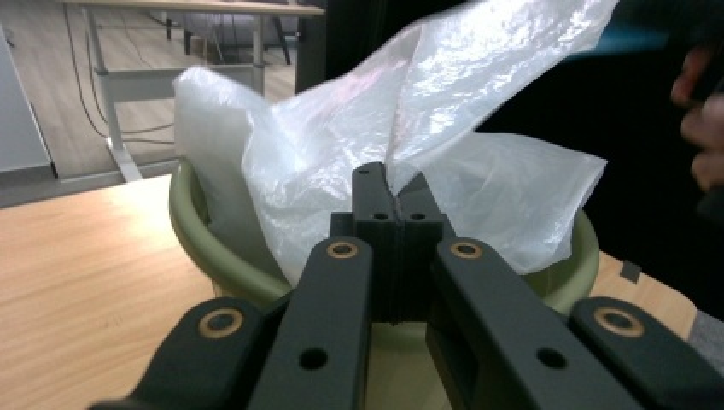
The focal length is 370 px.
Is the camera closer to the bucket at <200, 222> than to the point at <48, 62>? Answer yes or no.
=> Yes.
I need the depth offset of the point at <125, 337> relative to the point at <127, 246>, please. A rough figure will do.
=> -91 mm.
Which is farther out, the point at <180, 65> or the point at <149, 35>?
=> The point at <149, 35>.
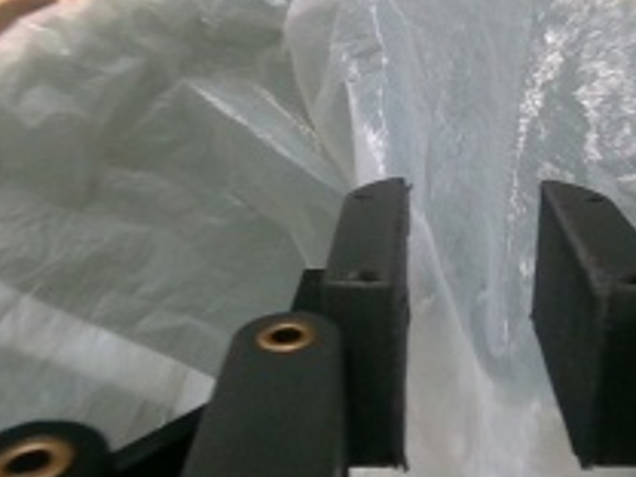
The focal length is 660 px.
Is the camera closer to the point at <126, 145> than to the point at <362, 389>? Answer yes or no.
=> No.
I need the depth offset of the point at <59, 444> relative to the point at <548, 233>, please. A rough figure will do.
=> -30 mm.
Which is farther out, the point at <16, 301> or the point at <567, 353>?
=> The point at <16, 301>.
